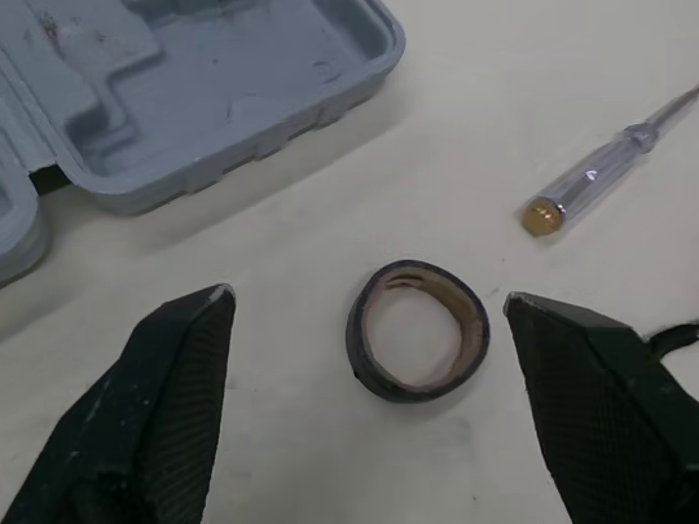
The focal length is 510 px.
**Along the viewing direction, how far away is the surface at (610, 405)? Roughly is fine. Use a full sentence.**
The camera sees the surface at (610, 405) at a depth of 7 centimetres.

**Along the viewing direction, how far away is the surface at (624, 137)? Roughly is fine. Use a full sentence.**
The camera sees the surface at (624, 137) at a depth of 20 centimetres.

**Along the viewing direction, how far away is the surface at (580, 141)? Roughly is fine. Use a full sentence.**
The camera sees the surface at (580, 141) at a depth of 20 centimetres.

